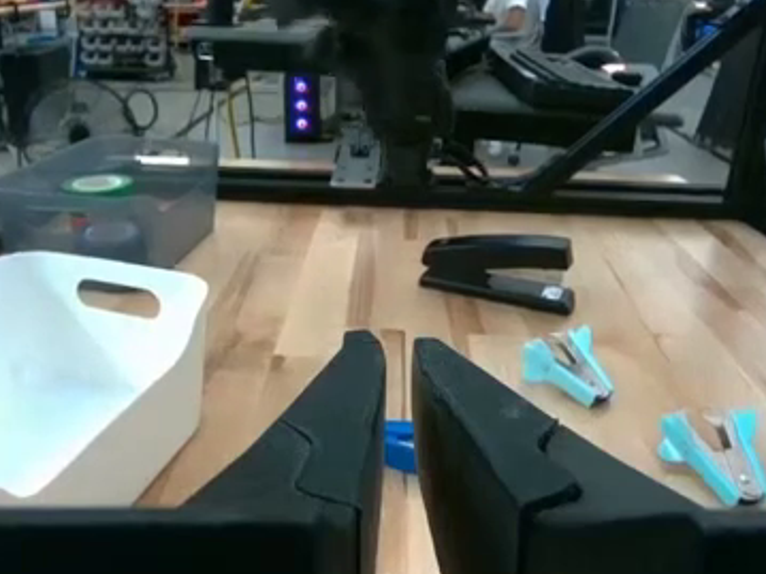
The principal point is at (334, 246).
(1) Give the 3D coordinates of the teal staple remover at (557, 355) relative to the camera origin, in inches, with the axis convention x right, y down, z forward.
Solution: (6.0, 2.9, 18.7)
